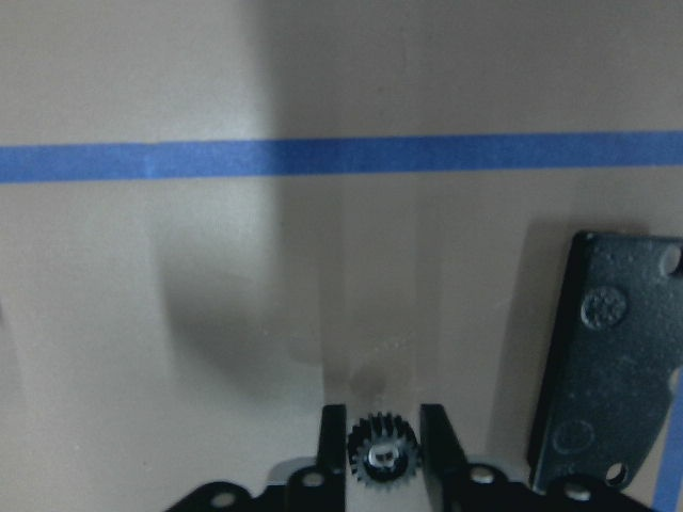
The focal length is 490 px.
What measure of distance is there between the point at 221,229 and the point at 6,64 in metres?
0.067

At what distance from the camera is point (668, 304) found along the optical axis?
0.482 feet

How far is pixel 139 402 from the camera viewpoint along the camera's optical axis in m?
0.155

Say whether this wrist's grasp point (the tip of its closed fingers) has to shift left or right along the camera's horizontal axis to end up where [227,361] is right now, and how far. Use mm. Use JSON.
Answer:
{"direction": "left", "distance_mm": 49}

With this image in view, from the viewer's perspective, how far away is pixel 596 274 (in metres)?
0.142

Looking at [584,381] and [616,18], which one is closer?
[616,18]

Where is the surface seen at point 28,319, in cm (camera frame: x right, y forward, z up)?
(-9.4, 14.5, -1.9)

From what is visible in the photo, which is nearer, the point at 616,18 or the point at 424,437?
the point at 616,18

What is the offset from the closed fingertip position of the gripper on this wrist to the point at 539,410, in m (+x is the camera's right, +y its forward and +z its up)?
(0.051, 0.001, 0.008)

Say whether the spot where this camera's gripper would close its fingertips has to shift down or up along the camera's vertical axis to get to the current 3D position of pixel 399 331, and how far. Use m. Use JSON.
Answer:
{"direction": "up", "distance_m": 0.035}

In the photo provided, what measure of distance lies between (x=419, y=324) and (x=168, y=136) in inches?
3.59

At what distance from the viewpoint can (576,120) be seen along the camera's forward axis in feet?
0.451

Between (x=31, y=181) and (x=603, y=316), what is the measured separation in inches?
6.54

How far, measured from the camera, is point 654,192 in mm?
145

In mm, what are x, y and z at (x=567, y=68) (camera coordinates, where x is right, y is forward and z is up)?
(60, 133, 50)

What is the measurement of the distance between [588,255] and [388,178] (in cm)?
6.1

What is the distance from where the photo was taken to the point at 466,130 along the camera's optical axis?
13.7 cm

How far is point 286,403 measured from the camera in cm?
15.9

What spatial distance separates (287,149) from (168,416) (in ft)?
0.305

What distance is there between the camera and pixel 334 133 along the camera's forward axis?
13.4cm

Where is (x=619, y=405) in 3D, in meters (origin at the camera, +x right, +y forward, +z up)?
(0.086, 0.156, -0.048)

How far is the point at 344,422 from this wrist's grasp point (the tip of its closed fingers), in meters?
0.023

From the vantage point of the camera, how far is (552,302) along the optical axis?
15.4 centimetres

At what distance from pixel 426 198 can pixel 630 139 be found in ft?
0.198
